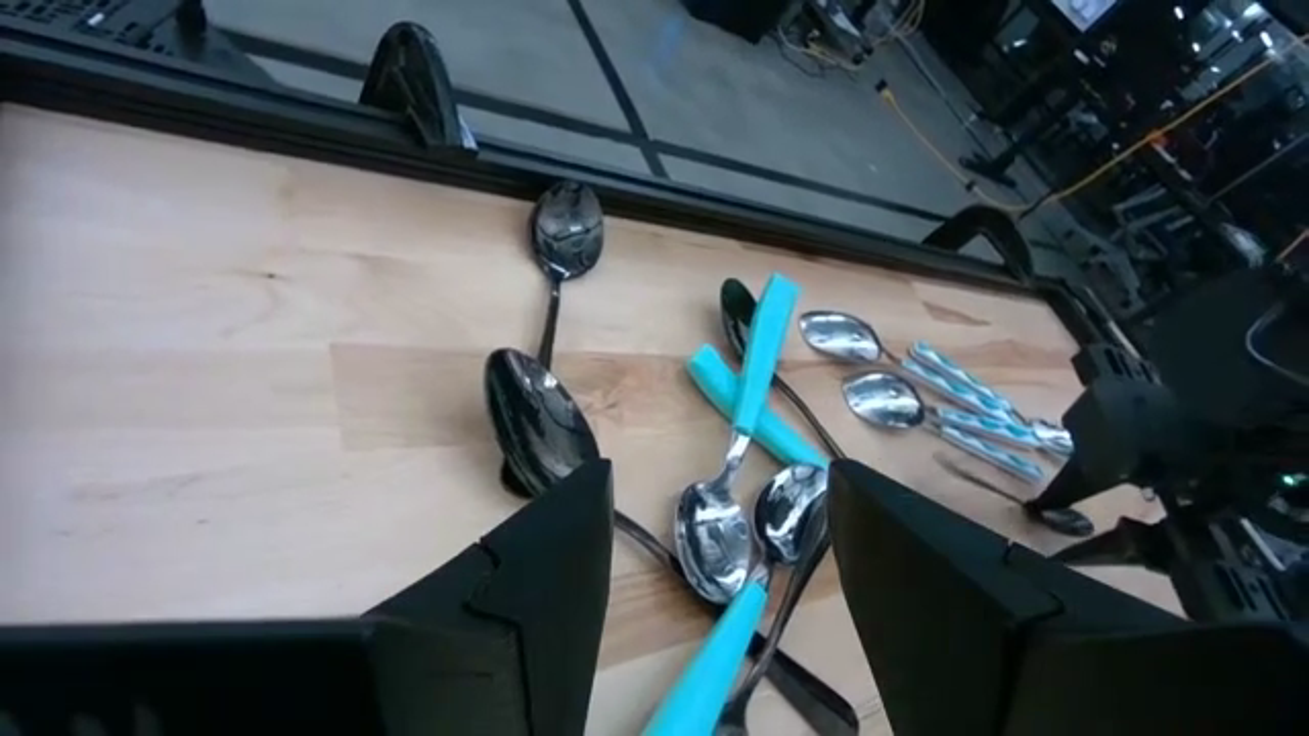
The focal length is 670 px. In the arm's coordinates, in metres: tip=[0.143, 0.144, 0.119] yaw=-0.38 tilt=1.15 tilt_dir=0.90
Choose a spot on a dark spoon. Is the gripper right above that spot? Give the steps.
Dark spoon: at (543, 430)
Where the gripper would land: (456, 687)
Offset right in the picture ≈ 0.008 m
Offset up in the picture ≈ 0.081 m
Picture right, in the arm's axes = (cos(yaw), sin(yaw)) = (cos(-0.38), sin(-0.38)) = (0.929, -0.371)
Picture up, in the arm's axes = (-sin(yaw), cos(yaw)) = (0.371, 0.929)
Move = offset right × picture right + offset up × picture up = 0.008 × (0.929, -0.371) + 0.081 × (0.371, 0.929) = (0.037, 0.072) m
Goal = tip + move = (0.143, 0.144) + (0.037, 0.072) = (0.180, 0.216) m
Distance to move = √(0.037² + 0.072²) = 0.081 m
Lined up (within 0.02 m)? 0.081 ≥ 0.02, so no
